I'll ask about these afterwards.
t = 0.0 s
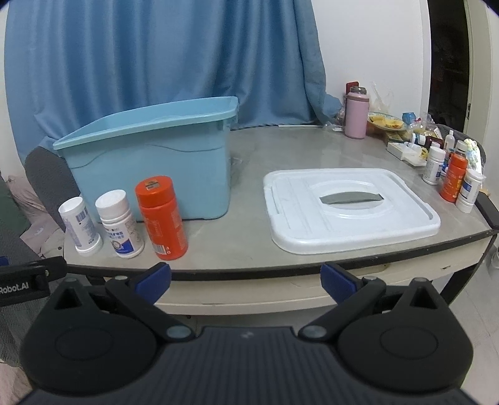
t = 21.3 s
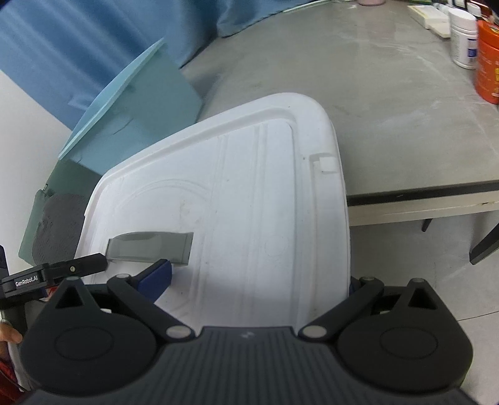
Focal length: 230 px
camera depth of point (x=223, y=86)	45.5 cm
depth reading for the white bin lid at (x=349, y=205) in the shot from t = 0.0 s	37.7 cm
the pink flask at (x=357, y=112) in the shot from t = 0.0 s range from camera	69.3 cm
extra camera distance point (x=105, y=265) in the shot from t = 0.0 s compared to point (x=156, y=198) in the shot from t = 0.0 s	4.1 cm
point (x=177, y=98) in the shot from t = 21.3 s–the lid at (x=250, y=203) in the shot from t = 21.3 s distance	35.1 cm
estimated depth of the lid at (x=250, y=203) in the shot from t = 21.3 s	13.7 cm
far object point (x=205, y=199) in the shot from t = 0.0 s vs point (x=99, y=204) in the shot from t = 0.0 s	Point (x=205, y=199) in the shot from t = 0.0 s
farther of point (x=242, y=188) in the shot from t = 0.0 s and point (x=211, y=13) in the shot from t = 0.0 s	Point (x=211, y=13) in the shot from t = 0.0 s
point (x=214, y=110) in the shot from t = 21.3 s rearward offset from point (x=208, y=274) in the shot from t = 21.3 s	29.1 cm
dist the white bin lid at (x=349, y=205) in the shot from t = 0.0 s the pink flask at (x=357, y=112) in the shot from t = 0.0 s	50.3 cm
